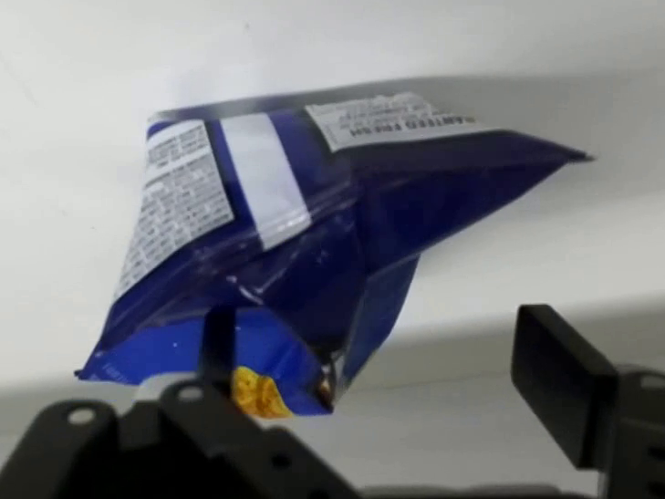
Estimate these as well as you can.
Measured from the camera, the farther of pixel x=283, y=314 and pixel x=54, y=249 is pixel x=54, y=249.
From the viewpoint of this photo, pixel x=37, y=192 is 8.4 inches away.
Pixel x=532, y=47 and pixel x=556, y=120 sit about 1.4 inches from each other.
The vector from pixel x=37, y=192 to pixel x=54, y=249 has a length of 1.4 inches.
